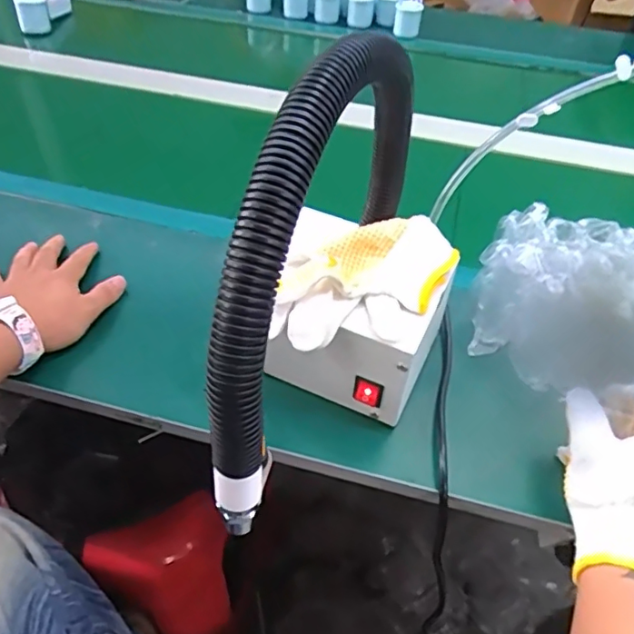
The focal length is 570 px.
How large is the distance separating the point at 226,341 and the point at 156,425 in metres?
0.282

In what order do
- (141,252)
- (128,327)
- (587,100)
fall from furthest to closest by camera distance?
(587,100)
(141,252)
(128,327)

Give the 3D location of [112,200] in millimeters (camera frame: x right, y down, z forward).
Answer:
(-263, -150, 730)

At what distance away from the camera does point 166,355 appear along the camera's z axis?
0.581 metres

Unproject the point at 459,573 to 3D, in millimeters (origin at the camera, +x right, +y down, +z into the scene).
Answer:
(251, 452, 1003)

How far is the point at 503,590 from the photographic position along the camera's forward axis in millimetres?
998

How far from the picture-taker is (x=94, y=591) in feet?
2.228

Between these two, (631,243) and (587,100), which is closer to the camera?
(631,243)

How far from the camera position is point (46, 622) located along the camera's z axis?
20.88 inches

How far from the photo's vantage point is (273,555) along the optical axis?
102.7 cm

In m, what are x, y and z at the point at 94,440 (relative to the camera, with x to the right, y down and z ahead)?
(-0.263, 0.145, 0.672)

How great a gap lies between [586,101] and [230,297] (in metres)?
1.367

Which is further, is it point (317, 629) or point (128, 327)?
point (317, 629)

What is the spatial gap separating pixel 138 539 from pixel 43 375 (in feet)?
0.879

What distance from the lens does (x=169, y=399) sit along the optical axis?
558 mm

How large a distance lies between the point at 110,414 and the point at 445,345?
32.4cm

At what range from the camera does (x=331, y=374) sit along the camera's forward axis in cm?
48.3

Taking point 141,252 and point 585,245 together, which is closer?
point 585,245

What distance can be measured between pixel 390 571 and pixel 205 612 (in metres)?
0.385

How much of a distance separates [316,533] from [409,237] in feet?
2.410

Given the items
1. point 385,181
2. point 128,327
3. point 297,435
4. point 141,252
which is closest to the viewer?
point 385,181

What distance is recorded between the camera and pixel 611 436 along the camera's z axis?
418mm

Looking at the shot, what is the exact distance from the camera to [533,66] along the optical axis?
48.08 inches
